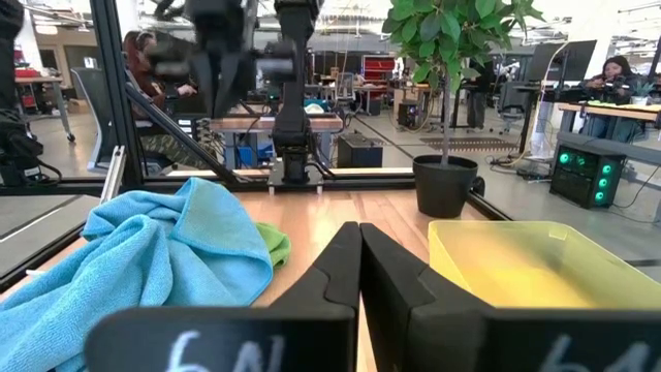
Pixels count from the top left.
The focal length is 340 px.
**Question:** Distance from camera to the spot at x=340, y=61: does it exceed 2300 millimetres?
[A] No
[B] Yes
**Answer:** [B] Yes

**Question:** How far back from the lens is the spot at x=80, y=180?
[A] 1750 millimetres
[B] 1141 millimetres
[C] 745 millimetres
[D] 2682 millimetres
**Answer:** [C] 745 millimetres

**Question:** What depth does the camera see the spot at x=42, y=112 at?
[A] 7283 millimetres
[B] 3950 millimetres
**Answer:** [B] 3950 millimetres

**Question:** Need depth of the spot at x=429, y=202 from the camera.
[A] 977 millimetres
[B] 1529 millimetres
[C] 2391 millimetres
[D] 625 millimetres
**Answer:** [D] 625 millimetres

